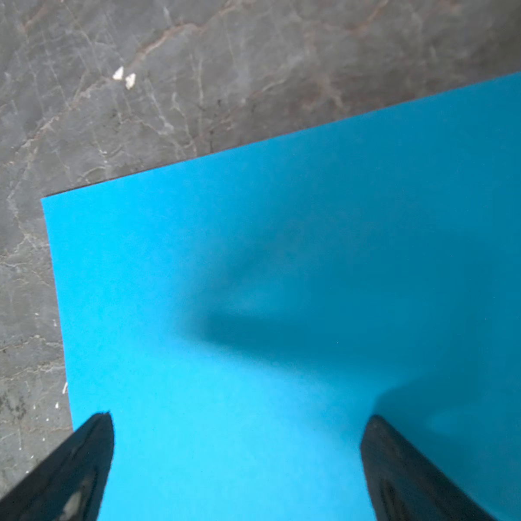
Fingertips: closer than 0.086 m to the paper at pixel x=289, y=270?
yes
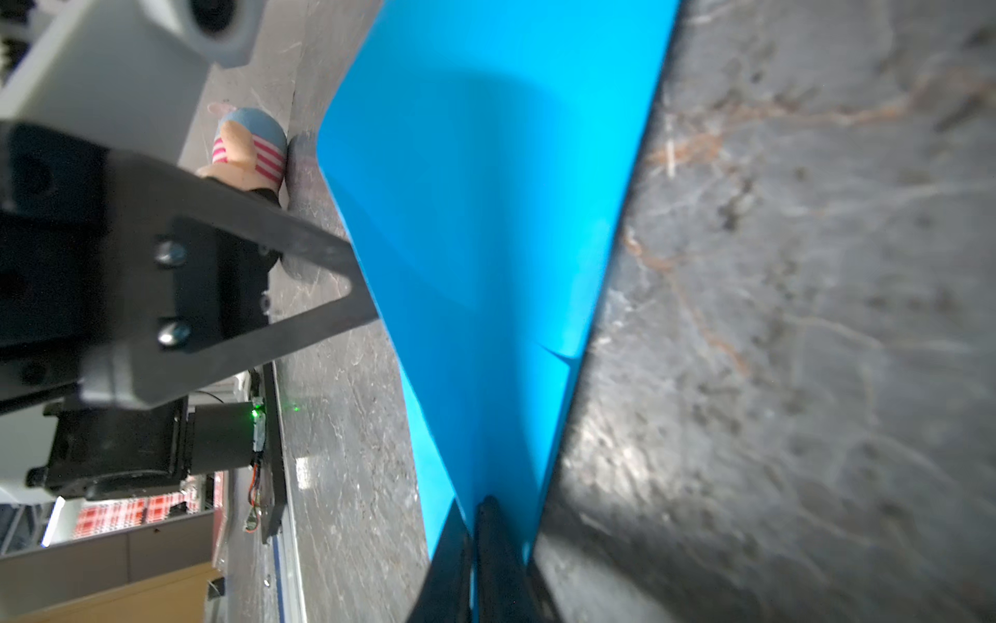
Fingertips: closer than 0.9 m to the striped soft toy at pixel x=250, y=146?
yes
